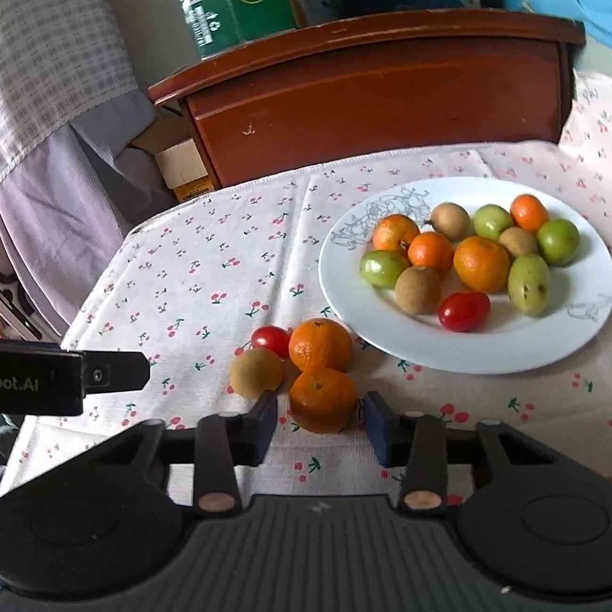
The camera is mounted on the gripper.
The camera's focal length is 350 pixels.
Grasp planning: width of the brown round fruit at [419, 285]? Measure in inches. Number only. 1.0
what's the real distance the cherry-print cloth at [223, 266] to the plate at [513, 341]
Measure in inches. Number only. 9.4
